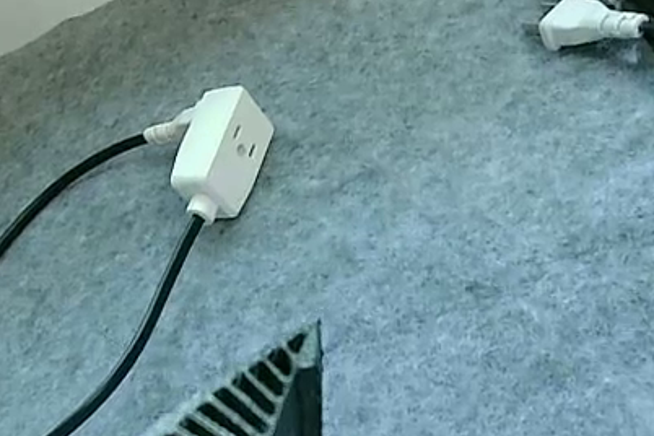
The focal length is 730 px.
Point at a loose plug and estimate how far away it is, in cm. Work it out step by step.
Location: (573, 20)
Edges: (538, 24), (629, 11)
Span in the image = √((629 − 538)² + (24 − 11)²) = 92 px
Actual span ≈ 4.0 cm
Depth = focal length × actual span ÷ span in the image = 730 × 4.0 ÷ 92 = 31.7 cm
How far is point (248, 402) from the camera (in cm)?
10.8
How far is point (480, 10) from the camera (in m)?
0.368
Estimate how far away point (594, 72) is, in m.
0.313
